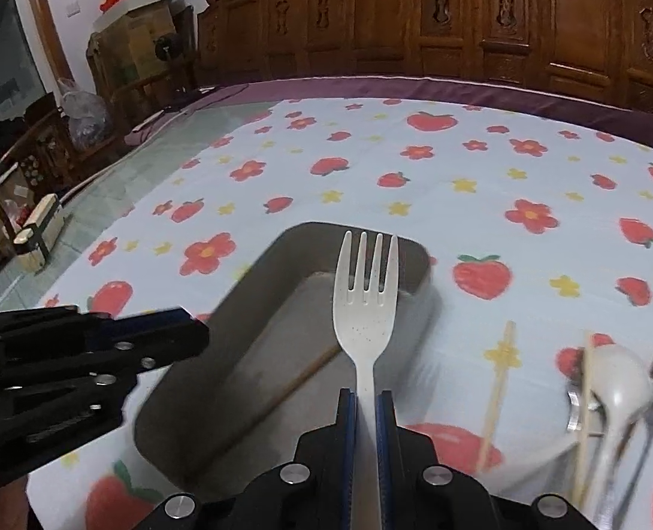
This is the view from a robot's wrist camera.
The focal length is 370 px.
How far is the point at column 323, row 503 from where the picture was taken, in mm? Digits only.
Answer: 69
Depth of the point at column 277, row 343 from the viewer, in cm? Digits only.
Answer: 27.6
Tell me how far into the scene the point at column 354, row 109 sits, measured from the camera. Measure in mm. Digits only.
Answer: 636
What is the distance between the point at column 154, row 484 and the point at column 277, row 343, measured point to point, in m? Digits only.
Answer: 0.144
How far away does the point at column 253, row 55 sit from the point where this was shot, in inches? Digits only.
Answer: 60.1
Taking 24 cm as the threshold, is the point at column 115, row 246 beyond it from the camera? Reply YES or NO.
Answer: YES
